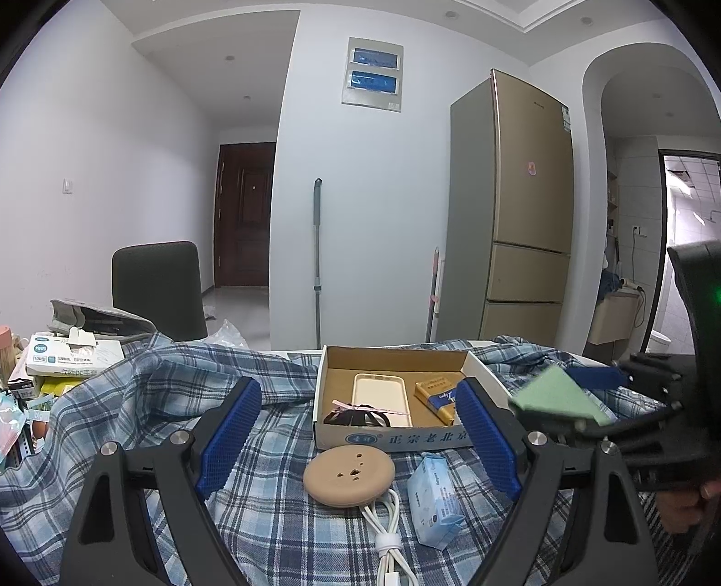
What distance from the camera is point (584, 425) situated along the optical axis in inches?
3.59

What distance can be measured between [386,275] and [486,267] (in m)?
0.551

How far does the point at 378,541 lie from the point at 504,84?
57.33 inches

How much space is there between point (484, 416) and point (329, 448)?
0.212 m

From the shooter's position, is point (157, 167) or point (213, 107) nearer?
point (157, 167)

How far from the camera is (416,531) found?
157mm

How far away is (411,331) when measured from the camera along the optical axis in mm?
1577

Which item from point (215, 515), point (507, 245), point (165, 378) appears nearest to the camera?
point (215, 515)

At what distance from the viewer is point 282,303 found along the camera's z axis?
4.668ft

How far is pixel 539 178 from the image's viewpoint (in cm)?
98.1

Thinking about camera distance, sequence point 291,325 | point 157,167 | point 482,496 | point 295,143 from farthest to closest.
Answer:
1. point 157,167
2. point 291,325
3. point 295,143
4. point 482,496

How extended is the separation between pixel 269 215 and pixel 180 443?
4.014 m

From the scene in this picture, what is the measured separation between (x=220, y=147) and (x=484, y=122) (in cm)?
379.1

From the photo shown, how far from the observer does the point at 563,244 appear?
3.544 feet

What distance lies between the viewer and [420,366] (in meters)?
0.431

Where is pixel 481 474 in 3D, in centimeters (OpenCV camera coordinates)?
(12.4, 18.3, 22.1)

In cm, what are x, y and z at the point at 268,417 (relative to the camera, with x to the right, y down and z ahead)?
(-10.8, 14.6, 29.4)

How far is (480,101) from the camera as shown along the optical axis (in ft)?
3.271

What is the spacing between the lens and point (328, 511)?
18.0cm

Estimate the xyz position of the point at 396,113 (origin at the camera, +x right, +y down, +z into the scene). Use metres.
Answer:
(0.196, -0.980, 1.292)

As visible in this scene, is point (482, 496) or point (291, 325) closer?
point (482, 496)

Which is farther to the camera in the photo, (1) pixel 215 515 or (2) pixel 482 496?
(2) pixel 482 496

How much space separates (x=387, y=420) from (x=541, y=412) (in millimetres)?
198
